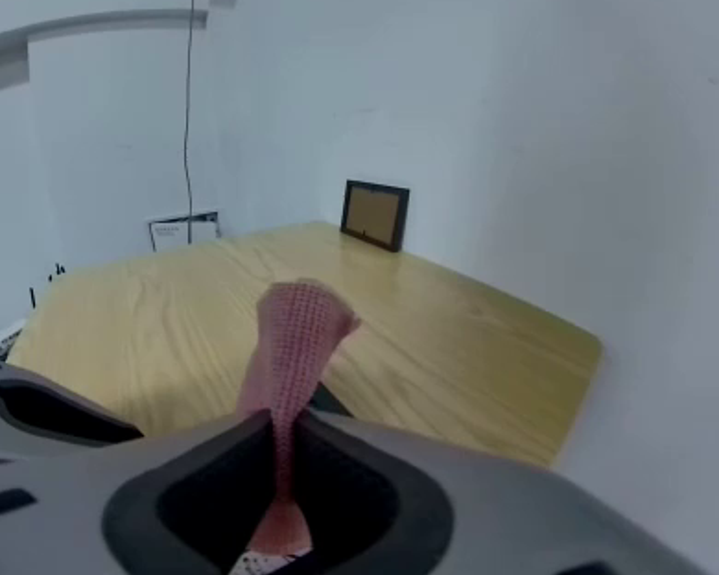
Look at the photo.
Based on this photo, what's the distance between the spot at pixel <41, 187> and the cloth at pixel <295, 340>? Round it. Don't use digits.

one hundred eighteen centimetres

Is the distance from the camera to the spot at pixel <139, 303> smaller than the distance from the camera to the cloth at pixel <295, 340>? Answer yes or no.

no

Give me the depth of the spot at pixel <465, 365>. Round it. Don't use digits.

twenty-six centimetres

Would you say the spot at pixel <306, 120> or the spot at pixel <303, 435> is farther from the camera?

the spot at pixel <306, 120>

